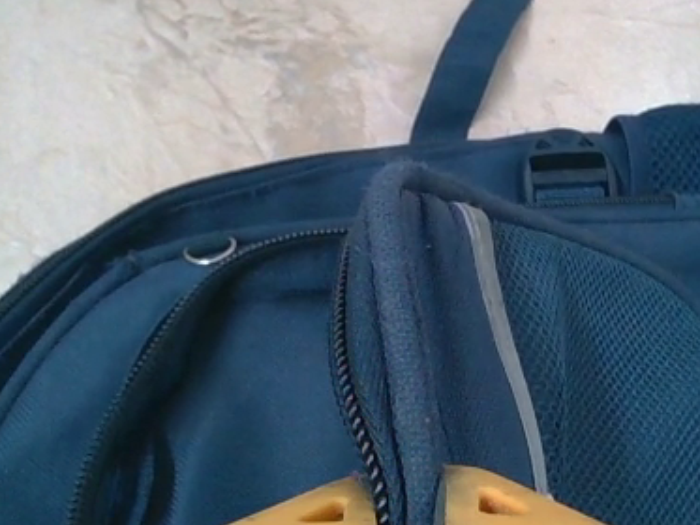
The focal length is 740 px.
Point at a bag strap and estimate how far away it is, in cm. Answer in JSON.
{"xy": [471, 55], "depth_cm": 33.1}
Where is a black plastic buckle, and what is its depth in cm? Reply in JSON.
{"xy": [558, 173], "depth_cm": 26.9}
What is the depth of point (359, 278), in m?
0.109
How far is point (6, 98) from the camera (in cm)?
31.2
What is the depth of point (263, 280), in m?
0.200
